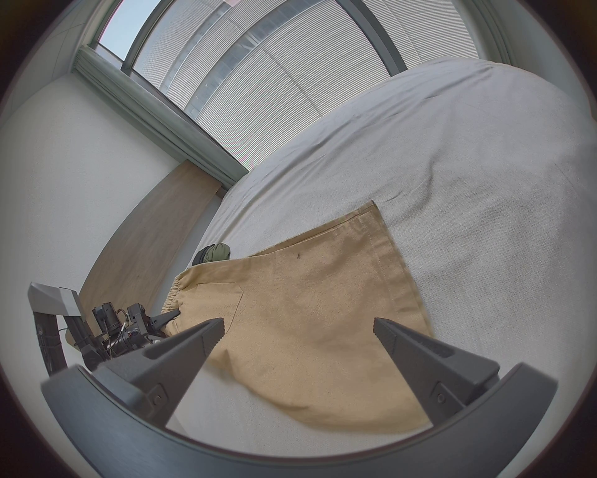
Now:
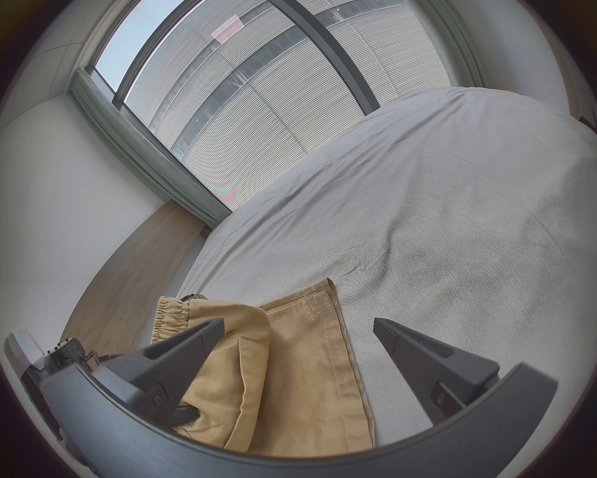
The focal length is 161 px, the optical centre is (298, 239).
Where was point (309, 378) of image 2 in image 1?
[357, 298]
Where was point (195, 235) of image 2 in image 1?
[212, 194]
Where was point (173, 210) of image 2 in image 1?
[189, 170]
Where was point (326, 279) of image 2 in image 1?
[371, 201]
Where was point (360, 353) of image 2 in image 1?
[413, 266]
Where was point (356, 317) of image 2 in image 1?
[403, 236]
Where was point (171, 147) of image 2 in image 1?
[185, 106]
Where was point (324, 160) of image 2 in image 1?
[351, 113]
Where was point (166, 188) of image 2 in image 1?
[181, 148]
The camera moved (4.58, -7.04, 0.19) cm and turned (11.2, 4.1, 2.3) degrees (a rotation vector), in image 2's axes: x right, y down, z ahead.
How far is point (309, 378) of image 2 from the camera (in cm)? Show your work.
Same point in image 1: (357, 298)
Lens distortion: too large to triangulate
Estimated depth ≈ 15.8 cm
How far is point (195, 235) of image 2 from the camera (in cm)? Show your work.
Same point in image 1: (212, 194)
Lens distortion: too large to triangulate
Estimated depth ≈ 120.4 cm
